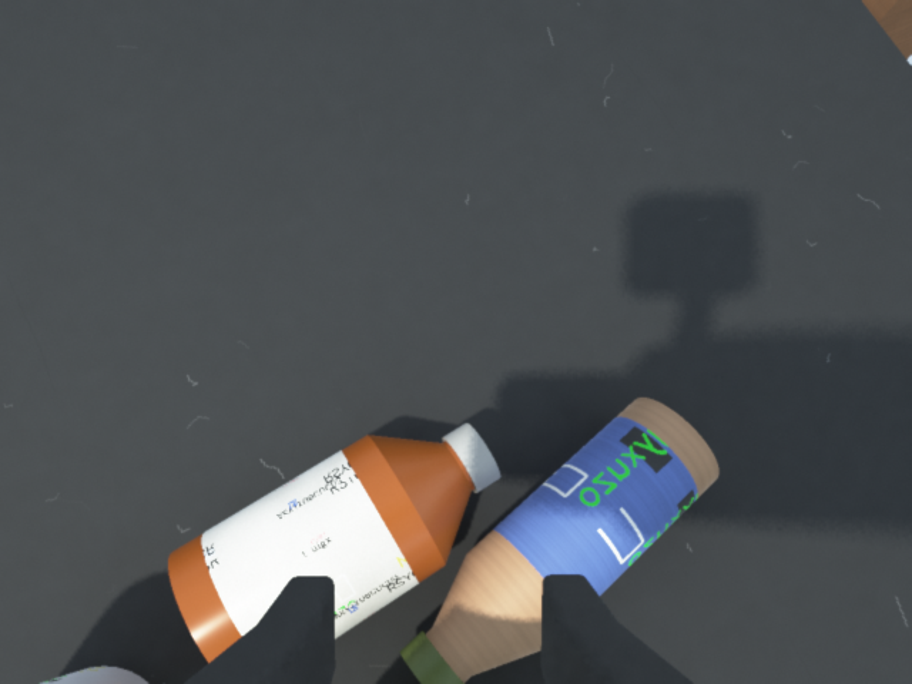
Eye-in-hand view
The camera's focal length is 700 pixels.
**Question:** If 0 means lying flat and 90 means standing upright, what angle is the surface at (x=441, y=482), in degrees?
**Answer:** 39

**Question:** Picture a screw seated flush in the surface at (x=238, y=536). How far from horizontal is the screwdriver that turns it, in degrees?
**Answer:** 51

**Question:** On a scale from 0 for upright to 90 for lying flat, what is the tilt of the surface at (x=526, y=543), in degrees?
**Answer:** 59

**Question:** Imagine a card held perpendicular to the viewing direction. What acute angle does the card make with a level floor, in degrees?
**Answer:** 18

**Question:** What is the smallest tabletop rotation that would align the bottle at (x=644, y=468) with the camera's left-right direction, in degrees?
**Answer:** 41

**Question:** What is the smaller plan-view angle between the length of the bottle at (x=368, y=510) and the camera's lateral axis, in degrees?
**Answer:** 32

